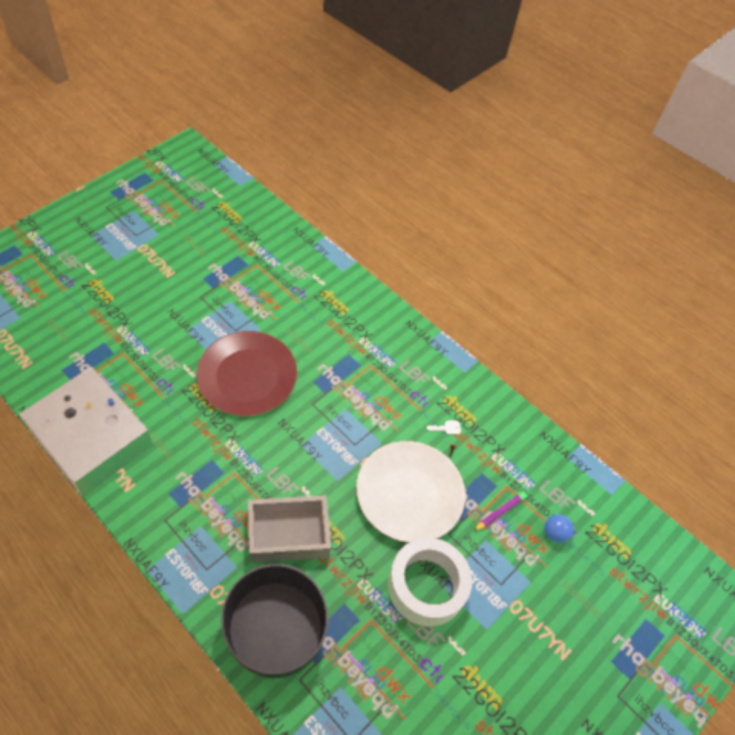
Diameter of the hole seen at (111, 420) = 0.02 metres
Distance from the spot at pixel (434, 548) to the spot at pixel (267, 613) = 0.25 metres
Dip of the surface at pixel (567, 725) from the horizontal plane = 0°
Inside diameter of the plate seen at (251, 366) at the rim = 0.16 metres
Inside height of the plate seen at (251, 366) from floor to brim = 0.01 metres
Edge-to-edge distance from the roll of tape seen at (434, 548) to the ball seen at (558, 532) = 0.14 metres
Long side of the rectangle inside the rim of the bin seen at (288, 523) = 0.10 metres
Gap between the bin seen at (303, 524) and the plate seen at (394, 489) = 0.05 metres
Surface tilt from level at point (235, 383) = 0°
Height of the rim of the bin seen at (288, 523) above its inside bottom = 0.04 metres
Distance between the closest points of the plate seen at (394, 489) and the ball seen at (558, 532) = 0.12 metres
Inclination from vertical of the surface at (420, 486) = 90°
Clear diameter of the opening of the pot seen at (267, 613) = 0.13 metres
